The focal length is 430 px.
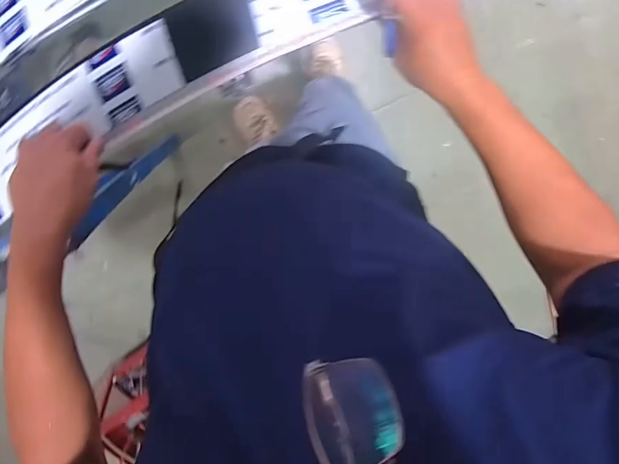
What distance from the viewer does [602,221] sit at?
32.3 cm

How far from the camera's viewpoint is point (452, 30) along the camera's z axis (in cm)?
36.5

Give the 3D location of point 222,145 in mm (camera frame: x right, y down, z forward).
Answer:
(-285, -268, 1337)

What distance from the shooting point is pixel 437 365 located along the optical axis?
186mm

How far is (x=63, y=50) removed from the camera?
120.3 centimetres

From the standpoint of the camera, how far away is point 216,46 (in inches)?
16.94

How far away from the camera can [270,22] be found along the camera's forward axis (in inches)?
16.68

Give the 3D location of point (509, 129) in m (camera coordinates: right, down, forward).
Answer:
(0.185, -0.096, 0.363)

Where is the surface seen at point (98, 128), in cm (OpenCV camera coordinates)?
(-24.4, -10.8, 43.3)

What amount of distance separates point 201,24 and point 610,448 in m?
0.50

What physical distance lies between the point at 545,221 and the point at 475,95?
138mm

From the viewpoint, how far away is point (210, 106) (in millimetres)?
1302

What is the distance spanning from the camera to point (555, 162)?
0.35m

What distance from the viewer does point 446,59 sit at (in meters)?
0.37
